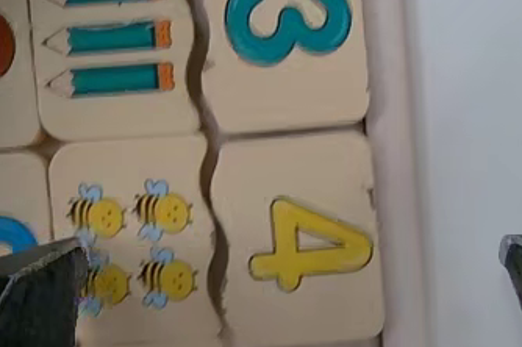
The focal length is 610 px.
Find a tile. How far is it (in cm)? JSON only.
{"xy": [107, 2], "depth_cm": 10.3}
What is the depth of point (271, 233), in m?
0.105
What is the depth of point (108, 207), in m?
0.105
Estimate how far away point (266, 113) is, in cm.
10.3
